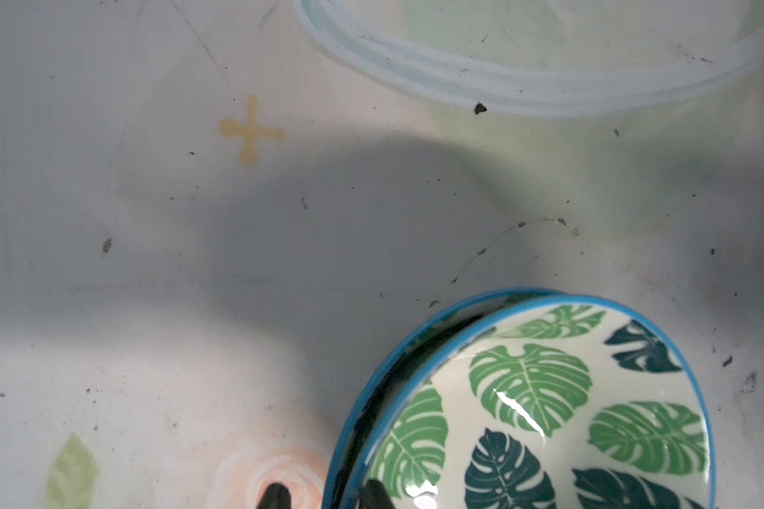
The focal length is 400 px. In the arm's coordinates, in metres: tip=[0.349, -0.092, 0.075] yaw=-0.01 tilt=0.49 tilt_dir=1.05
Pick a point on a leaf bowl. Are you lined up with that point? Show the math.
Leaf bowl: pixel (536, 447)
Spot straight below the gripper: (326, 480)
Error right in the image ≈ 0.093 m
Error up in the image ≈ -0.022 m, after correcting for the viewing angle (in raw pixels, the point is above the landing spot)
Image right, in the arm's axes = (cos(yaw), sin(yaw)) = (cos(-0.01), sin(-0.01)) = (1.000, -0.010)
Image up, in the arm's axes = (-sin(yaw), cos(yaw)) = (0.010, 1.000)
Move = error right × image right + error up × image up = 0.093 × (1.000, -0.010) + (-0.022) × (0.010, 1.000) = (0.093, -0.023) m
Target = tip + move = (0.349, -0.092) + (0.093, -0.023) = (0.442, -0.115) m
Distance to move = √(0.093² + (-0.023)²) = 0.096 m
Lined up (within 0.02 m)? 0.096 ≥ 0.02, so no
